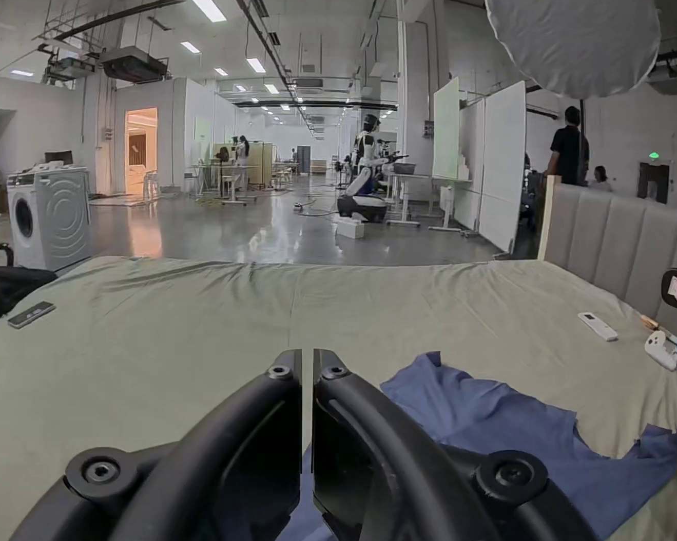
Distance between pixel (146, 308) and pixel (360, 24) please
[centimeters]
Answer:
762.6 cm
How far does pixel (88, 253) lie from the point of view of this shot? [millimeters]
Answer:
2009 mm
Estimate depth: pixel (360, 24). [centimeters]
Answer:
530.6 cm
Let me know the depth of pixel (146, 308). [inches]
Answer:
25.7 in
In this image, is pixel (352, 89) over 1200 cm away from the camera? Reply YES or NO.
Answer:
NO
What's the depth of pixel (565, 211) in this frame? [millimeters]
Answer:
984 mm
